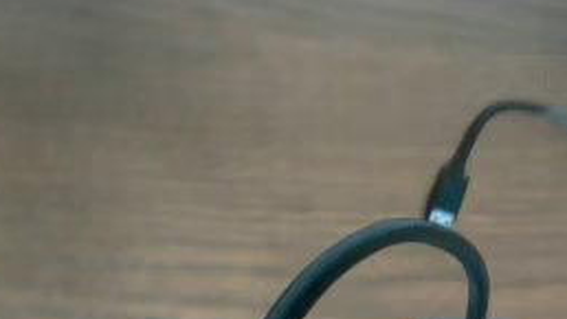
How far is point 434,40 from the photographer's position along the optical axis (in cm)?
43.9

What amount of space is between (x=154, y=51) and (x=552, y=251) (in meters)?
0.256

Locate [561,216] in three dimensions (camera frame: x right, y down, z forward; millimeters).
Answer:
(164, 35, 440)

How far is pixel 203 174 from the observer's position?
1.165ft

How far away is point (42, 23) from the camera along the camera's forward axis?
1.131ft

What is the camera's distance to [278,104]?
0.384 meters

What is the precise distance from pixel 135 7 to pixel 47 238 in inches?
5.04

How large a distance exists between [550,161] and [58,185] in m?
0.293

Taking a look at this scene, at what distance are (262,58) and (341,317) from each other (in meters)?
0.143

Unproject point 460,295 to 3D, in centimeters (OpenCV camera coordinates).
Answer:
(9.6, 7.5, 39.5)

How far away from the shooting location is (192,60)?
1.217 feet

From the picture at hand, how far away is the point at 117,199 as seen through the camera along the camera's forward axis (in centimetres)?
33.4

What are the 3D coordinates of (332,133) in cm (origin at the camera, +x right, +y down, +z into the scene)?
(2.5, -1.3, 39.3)

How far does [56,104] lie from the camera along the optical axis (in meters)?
0.335

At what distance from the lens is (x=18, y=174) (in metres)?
0.319

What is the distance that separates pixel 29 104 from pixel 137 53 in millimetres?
61

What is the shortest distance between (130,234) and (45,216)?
0.040m

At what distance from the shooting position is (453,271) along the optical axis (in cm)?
39.7
